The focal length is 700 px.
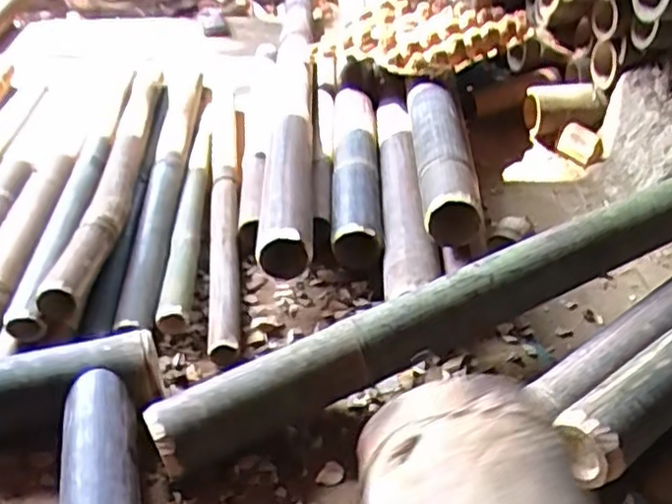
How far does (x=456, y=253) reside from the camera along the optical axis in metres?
0.808

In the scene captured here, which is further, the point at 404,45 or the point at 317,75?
the point at 317,75

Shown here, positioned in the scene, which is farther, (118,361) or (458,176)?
(458,176)

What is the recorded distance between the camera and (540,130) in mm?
1130

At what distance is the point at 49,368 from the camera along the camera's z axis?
658 mm

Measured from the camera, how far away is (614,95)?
42.52 inches

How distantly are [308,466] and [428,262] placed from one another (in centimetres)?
27.4

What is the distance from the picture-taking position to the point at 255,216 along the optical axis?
2.836 ft

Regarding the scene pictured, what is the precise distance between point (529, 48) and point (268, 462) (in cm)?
88.9

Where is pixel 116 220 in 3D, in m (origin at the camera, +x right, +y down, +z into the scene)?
(-0.260, -0.038, 0.827)

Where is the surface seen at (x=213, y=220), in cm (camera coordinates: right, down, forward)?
(-16.0, -4.0, 90.7)

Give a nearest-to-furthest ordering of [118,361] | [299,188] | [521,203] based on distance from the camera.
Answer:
[118,361]
[299,188]
[521,203]

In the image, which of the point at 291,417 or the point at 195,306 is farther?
the point at 195,306

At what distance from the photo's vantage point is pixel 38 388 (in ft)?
2.135

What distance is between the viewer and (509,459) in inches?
7.59

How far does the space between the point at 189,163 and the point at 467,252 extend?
41.9cm

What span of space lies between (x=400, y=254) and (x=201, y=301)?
247mm

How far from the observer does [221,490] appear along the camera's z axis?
623mm

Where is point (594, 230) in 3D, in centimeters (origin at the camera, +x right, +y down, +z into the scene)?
(28.1, -2.3, 75.8)

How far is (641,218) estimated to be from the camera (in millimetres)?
775

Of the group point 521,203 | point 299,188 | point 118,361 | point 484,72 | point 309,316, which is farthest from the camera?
point 484,72

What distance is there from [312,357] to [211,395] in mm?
100

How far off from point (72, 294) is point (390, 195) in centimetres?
40.7
